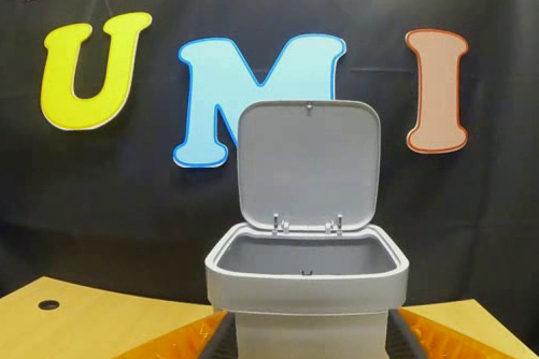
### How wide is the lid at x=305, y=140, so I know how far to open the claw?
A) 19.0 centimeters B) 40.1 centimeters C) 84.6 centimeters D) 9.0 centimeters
A)

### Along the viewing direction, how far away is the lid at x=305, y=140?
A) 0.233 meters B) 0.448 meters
B)

